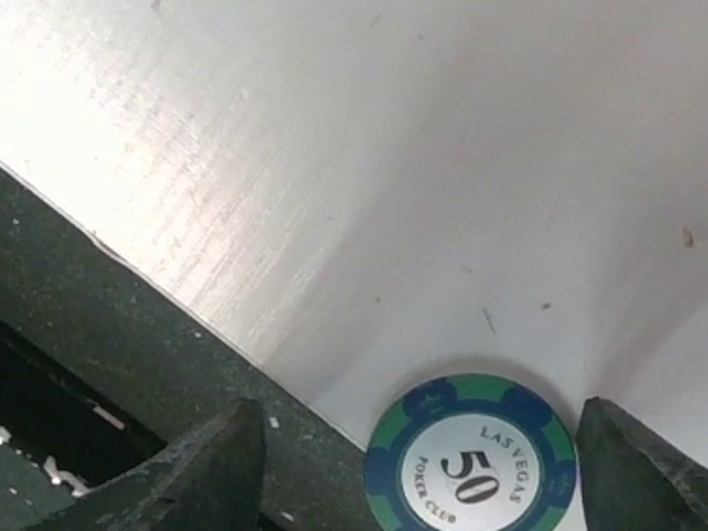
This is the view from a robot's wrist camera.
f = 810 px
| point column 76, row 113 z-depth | 141 millimetres. |
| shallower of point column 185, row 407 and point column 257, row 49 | Point column 257, row 49. |
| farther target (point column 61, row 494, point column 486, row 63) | Point column 61, row 494. |
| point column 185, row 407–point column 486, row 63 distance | 94 millimetres. |
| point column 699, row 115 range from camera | 131 millimetres. |
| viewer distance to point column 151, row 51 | 137 millimetres. |
